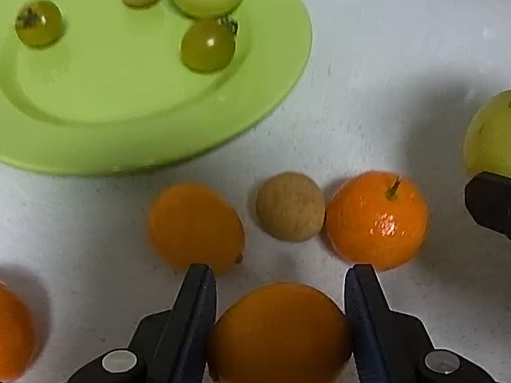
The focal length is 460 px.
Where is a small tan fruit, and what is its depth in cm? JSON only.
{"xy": [291, 204], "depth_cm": 17.7}
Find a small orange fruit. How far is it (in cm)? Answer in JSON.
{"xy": [378, 218], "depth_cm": 16.5}
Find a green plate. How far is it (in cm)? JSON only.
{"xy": [105, 100], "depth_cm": 22.6}
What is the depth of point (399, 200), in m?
0.167
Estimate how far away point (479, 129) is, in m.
0.154
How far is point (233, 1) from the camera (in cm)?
26.5
